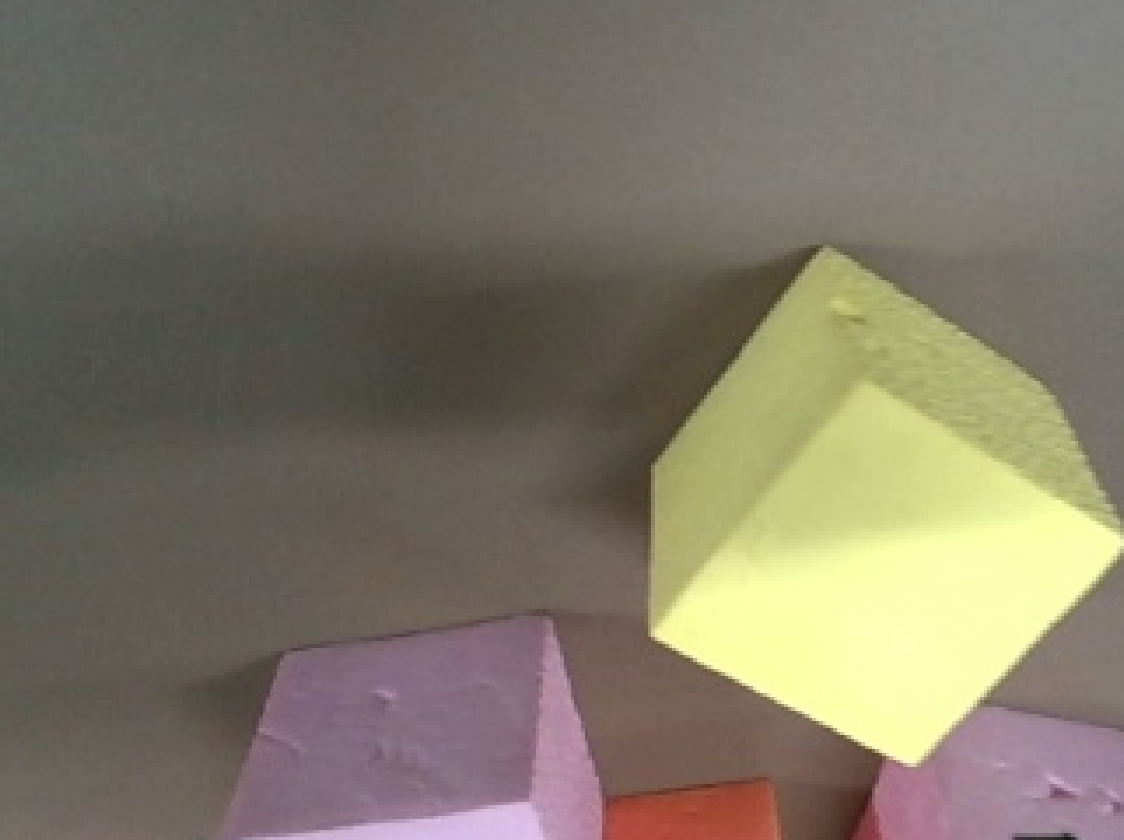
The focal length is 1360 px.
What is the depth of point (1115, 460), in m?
0.29
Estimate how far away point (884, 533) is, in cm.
23.2
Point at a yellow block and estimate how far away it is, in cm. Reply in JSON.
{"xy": [880, 512], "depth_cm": 23.0}
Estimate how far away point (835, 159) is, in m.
0.26
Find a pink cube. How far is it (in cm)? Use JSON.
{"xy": [411, 831], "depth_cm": 26.2}
